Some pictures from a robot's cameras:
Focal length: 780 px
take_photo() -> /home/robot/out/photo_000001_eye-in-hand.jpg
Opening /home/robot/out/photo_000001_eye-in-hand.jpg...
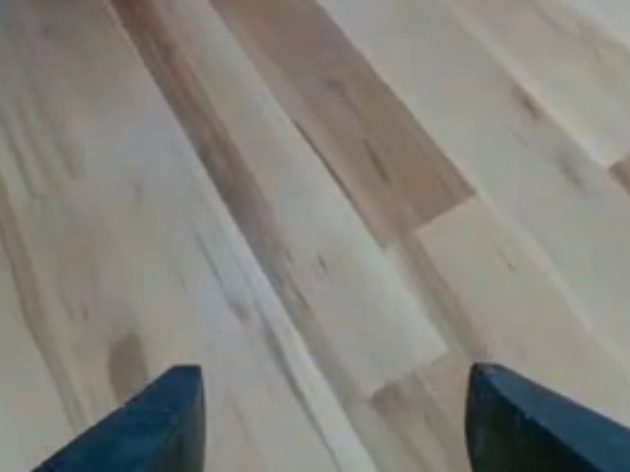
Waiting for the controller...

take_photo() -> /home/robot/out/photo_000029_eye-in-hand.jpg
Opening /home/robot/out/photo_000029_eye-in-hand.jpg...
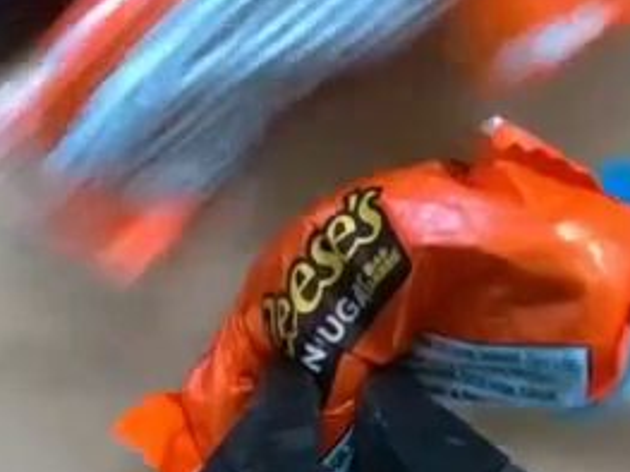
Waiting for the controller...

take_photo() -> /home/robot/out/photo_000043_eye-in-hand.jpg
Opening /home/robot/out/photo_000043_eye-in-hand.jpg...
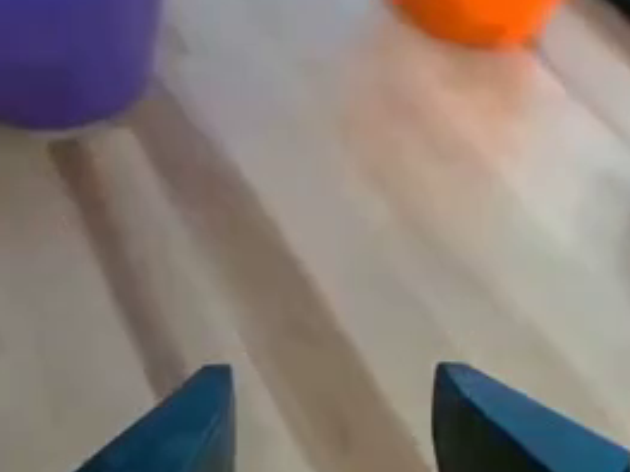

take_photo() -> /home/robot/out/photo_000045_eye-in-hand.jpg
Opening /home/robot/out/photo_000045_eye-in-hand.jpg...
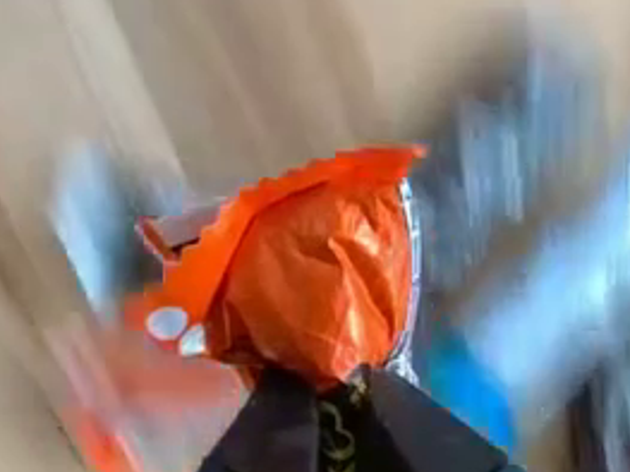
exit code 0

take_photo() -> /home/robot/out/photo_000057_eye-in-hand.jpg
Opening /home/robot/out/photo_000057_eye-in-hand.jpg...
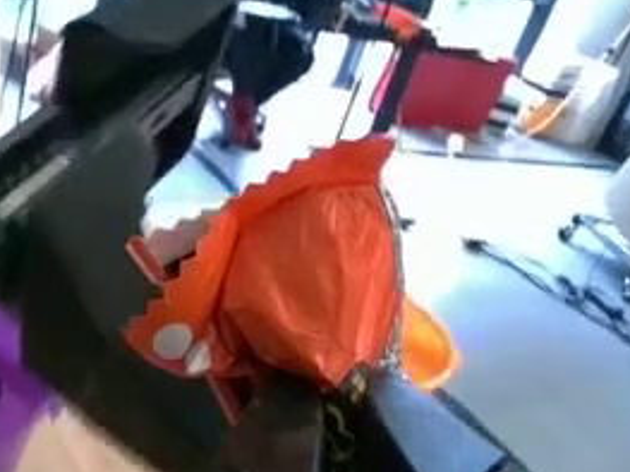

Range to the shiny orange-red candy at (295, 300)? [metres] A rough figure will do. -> about 0.10 m
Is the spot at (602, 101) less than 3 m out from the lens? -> no
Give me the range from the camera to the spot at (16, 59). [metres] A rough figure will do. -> about 3.18 m
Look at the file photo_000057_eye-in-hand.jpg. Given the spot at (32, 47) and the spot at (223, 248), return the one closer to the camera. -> the spot at (223, 248)
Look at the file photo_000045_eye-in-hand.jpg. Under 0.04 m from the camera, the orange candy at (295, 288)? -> no
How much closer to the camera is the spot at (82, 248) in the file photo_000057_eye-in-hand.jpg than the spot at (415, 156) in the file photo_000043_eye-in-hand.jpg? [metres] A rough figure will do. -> 0.31 m
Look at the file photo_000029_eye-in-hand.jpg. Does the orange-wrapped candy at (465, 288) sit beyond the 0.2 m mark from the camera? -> no
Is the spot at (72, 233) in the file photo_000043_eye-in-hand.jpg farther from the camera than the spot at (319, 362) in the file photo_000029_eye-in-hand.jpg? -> yes
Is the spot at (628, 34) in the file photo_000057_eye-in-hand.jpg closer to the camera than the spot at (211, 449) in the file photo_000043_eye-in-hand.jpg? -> no
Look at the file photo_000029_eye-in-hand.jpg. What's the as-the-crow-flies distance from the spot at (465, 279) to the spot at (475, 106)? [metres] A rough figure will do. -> about 0.03 m
